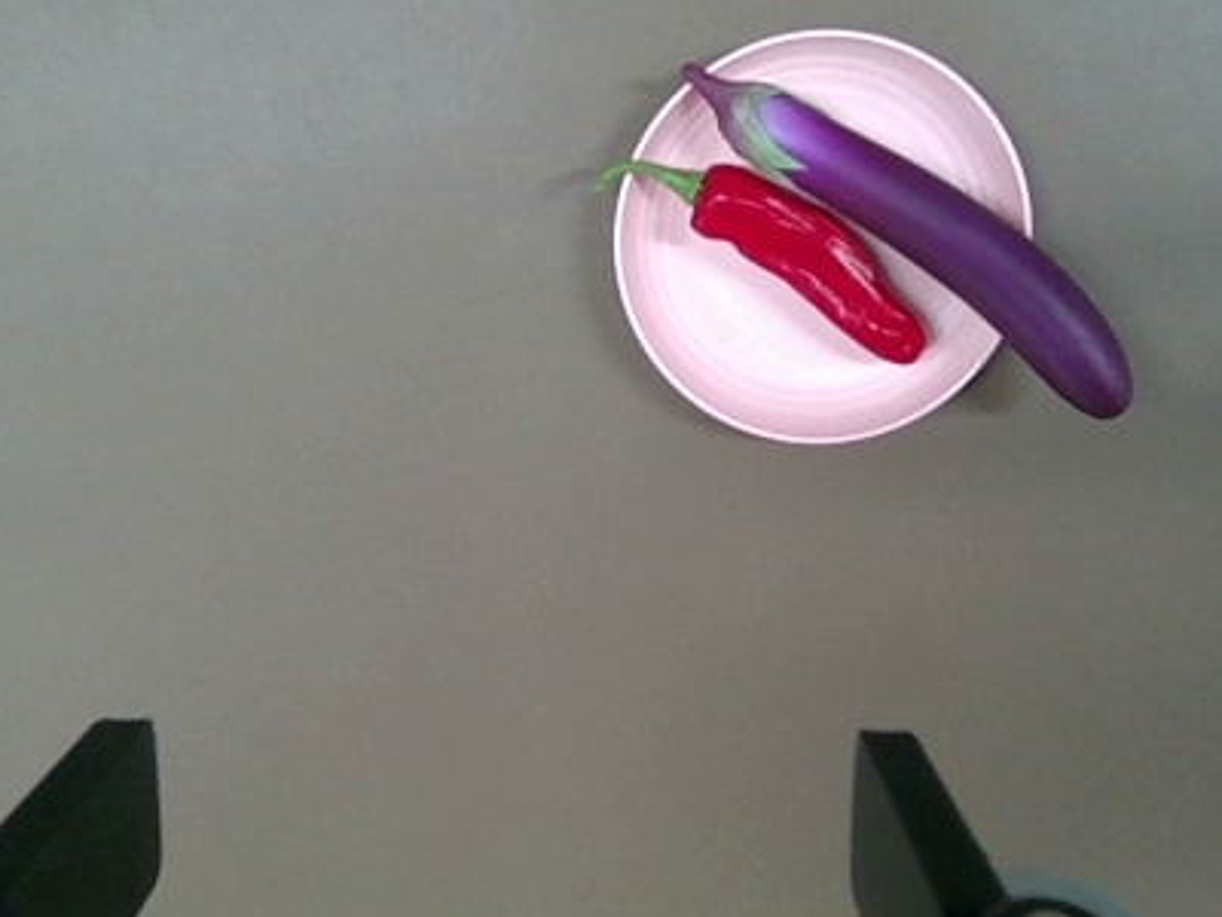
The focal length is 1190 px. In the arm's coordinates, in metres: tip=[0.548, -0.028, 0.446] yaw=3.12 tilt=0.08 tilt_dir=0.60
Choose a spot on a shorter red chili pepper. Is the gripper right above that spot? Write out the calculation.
Shorter red chili pepper: pixel (777, 230)
Going straight down, the gripper lands at: (617, 356)
Gap right in the picture: about 0.078 m
Gap up in the picture: about 0.064 m
Picture right, in the arm's axes = (cos(yaw), sin(yaw)) = (cos(3.12), sin(3.12)) = (-1.000, 0.022)
Picture up, in the arm's axes = (-sin(yaw), cos(yaw)) = (-0.022, -1.000)
Move = gap right * picture right + gap up * picture up = 0.078 * (-1.000, 0.022) + 0.064 * (-0.022, -1.000) = (-0.079, -0.062) m
Target = tip + move = (0.548, -0.028) + (-0.079, -0.062) = (0.469, -0.090) m
Distance to move = sqrt((-0.079)^2 + (-0.062)^2) = 0.100 m
Lined up (within 0.02 m)? 0.100 >= 0.02, so no
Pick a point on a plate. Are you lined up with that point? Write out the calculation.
Plate: pixel (716, 322)
Going straight down, the gripper lands at: (617, 356)
Gap right in the picture: about 0.051 m
Gap up in the picture: about 0.017 m
Picture right, in the arm's axes = (cos(yaw), sin(yaw)) = (cos(3.12), sin(3.12)) = (-1.000, 0.022)
Picture up, in the arm's axes = (-sin(yaw), cos(yaw)) = (-0.022, -1.000)
Move = gap right * picture right + gap up * picture up = 0.051 * (-1.000, 0.022) + 0.017 * (-0.022, -1.000) = (-0.051, -0.016) m
Target = tip + move = (0.548, -0.028) + (-0.051, -0.016) = (0.497, -0.044) m
Distance to move = sqrt((-0.051)^2 + (-0.016)^2) = 0.053 m
Lined up (within 0.02 m)? 0.053 >= 0.02, so no
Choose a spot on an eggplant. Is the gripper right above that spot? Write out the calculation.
Eggplant: pixel (866, 184)
Going straight down, the gripper lands at: (617, 356)
Gap right in the picture: about 0.115 m
Gap up in the picture: about 0.085 m
Picture right, in the arm's axes = (cos(yaw), sin(yaw)) = (cos(3.12), sin(3.12)) = (-1.000, 0.022)
Picture up, in the arm's axes = (-sin(yaw), cos(yaw)) = (-0.022, -1.000)
Move = gap right * picture right + gap up * picture up = 0.115 * (-1.000, 0.022) + 0.085 * (-0.022, -1.000) = (-0.117, -0.082) m
Target = tip + move = (0.548, -0.028) + (-0.117, -0.082) = (0.431, -0.110) m
Distance to move = sqrt((-0.117)^2 + (-0.082)^2) = 0.143 m
Lined up (within 0.02 m)? 0.143 >= 0.02, so no
